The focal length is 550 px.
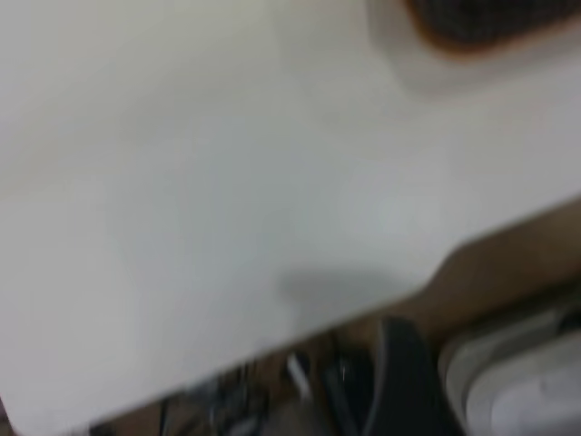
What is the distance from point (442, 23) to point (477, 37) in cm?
2.8

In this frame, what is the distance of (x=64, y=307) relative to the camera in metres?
0.523

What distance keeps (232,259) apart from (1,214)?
0.227m

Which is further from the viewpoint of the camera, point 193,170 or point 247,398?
point 247,398

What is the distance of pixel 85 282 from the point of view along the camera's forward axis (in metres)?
0.522

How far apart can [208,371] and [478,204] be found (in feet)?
0.931

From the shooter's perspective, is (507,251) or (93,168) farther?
(507,251)

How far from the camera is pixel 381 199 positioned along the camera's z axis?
1.636 feet

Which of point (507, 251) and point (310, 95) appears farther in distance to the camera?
point (507, 251)

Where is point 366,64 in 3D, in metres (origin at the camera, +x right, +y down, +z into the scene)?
(0.063, -0.146, 0.507)

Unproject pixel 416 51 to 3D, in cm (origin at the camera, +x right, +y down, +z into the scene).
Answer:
(10.7, -15.6, 50.3)

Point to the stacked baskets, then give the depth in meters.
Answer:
[481, 24], 0.410 meters

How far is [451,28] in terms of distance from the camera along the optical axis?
0.414 meters

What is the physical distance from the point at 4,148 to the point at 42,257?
112 mm

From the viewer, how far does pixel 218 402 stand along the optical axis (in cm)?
129.1

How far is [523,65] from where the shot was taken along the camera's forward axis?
0.493m

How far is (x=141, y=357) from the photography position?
513 millimetres

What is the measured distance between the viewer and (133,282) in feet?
1.698
